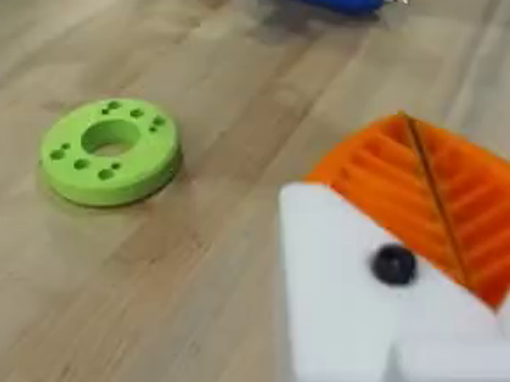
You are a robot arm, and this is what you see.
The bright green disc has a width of 88 mm.
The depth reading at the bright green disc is 437 mm.
